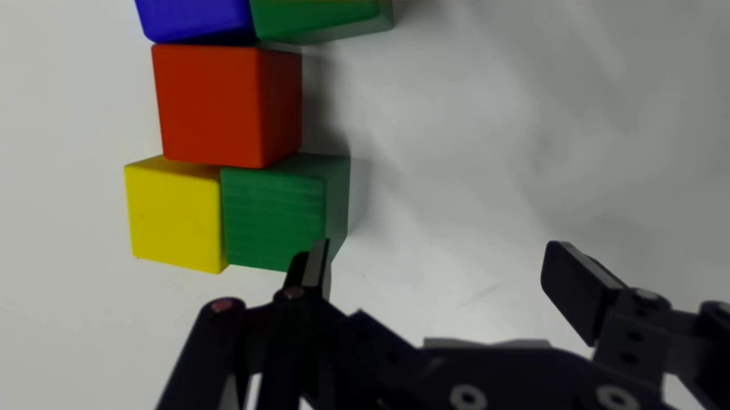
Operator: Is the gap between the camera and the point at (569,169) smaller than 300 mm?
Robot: Yes.
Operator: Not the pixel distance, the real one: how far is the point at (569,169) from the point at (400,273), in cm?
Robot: 10.6 cm.
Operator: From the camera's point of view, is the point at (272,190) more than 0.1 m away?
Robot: Yes.
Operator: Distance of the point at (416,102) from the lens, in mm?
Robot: 199 mm.
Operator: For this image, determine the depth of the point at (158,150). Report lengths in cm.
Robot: 23.9 cm.
